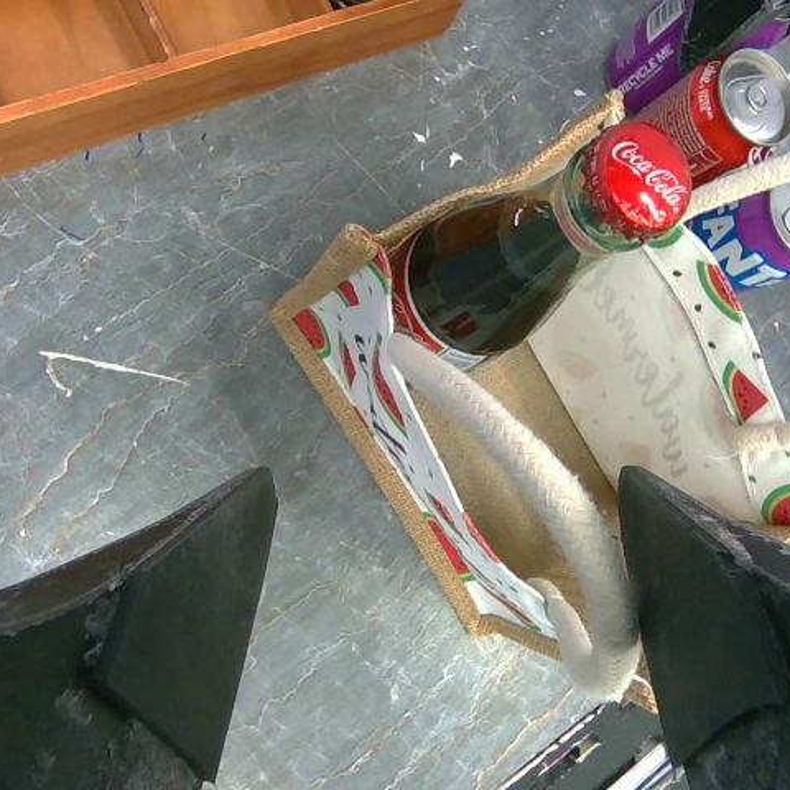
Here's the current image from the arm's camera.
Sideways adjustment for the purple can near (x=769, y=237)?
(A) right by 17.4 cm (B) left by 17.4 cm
A
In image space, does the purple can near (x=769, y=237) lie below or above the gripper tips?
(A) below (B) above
B
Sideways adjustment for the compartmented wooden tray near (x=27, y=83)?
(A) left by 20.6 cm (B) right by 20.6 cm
A
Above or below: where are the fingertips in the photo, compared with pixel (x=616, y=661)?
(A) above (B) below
A
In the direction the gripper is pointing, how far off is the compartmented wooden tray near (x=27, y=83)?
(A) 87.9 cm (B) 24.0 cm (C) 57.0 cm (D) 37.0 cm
B
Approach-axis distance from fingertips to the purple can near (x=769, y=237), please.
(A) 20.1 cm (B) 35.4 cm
A
